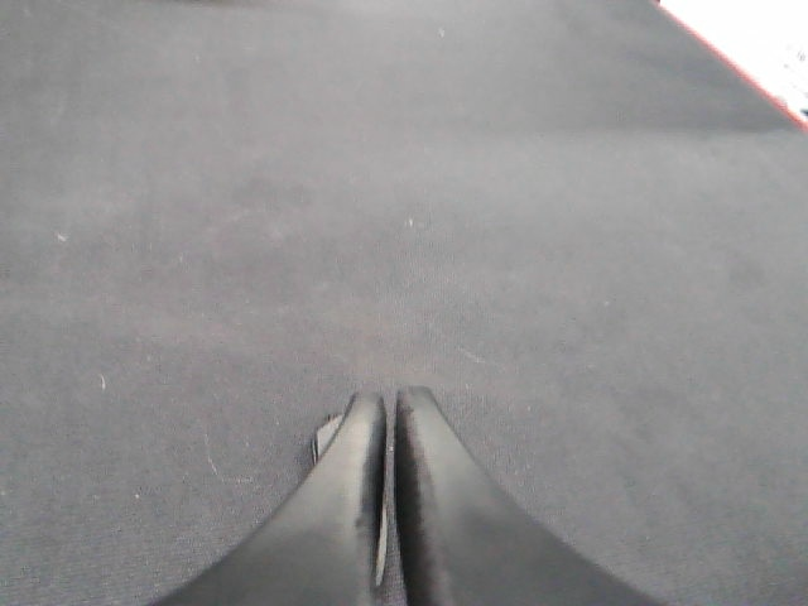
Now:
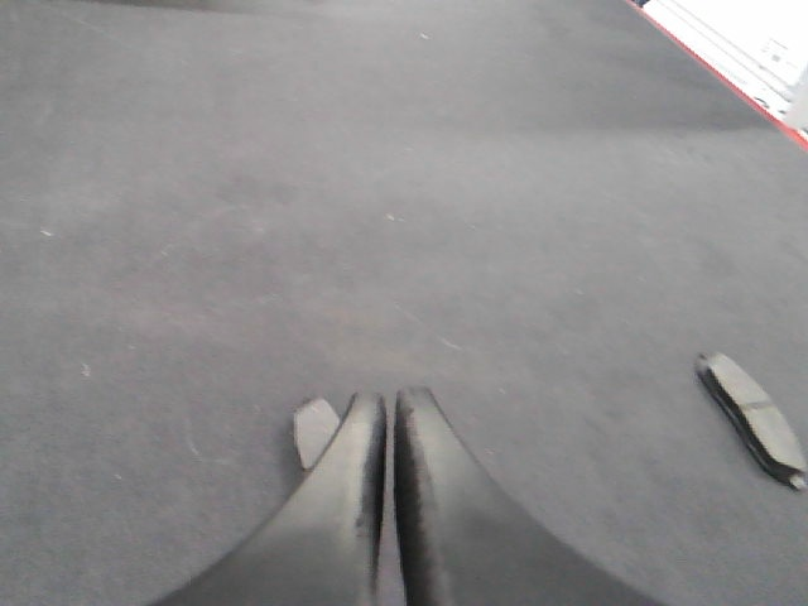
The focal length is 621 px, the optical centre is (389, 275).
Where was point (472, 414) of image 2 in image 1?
[498, 432]
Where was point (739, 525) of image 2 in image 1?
[772, 551]
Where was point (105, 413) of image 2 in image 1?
[123, 429]
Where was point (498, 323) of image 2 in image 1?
[522, 335]
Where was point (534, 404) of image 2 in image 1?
[562, 422]
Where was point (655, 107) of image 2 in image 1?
[679, 108]
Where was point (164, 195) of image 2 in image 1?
[181, 198]
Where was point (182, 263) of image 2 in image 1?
[200, 270]
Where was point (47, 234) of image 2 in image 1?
[62, 239]
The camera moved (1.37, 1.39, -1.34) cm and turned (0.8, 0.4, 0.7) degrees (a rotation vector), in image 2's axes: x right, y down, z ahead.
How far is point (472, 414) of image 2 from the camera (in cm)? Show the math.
Match in image 1: (498, 432)
Lens distortion: small
Corrected for the turn = (498, 432) rotated by (-0.8, -0.4, -0.7) degrees = (496, 440)
Disparity in y = 440 - 414 = 26 px
Pixels from centre = 440 - 275 = 165 px
Depth = (focal length * move down - pixels from centre * move ahead) / disparity = (621 * 1.39 - 165 * (-1.34)) / 26 = (863.19 - (-221.1)) / 26 = 1084.29 / 26 = 41.7 cm
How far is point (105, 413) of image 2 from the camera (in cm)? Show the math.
Match in image 1: (123, 429)
Lens distortion: small
Corrected for the turn = (123, 429) rotated by (-0.8, -0.4, -0.7) degrees = (119, 442)
Disparity in y = 442 - 413 = 29 px
Pixels from centre = 442 - 275 = 167 px
Depth = (focal length * move down - pixels from centre * move ahead) / disparity = (621 * 1.39 - 167 * (-1.34)) / 29 = (863.19 - (-223.78)) / 29 = 1086.97 / 29 = 37.5 cm
